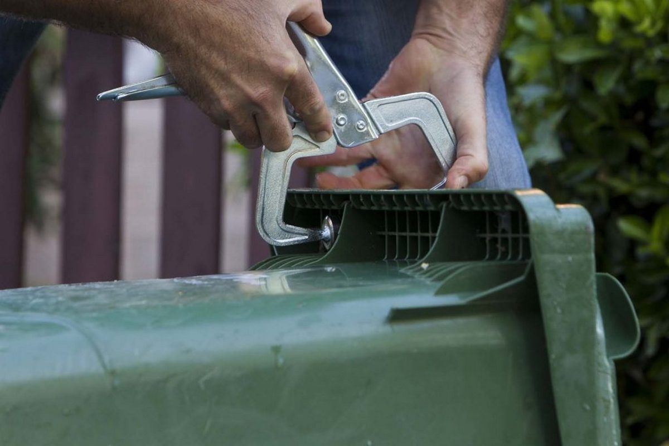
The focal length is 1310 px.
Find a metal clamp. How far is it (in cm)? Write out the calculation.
Location: (308, 147)
Edges: (255, 211), (442, 107)
Size in the image = sqrt((442 - 255)^2 + (211 - 107)^2) = 214 px
True size: about 15.8 cm
Distance = focal length * true size / size in the image = 1310 * 15.8 / 214 = 96.7 cm
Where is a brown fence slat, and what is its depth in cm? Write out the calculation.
Location: (92, 159)
Edges: (90, 279), (92, 34)
Size in the image = sqrt((92 - 90)^2 + (279 - 34)^2) = 245 px
True size: about 32.6 cm
Distance = focal length * true size / size in the image = 1310 * 32.6 / 245 = 174.3 cm
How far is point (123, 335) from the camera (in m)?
0.716
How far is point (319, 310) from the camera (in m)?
0.752
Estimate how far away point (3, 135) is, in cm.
176.3
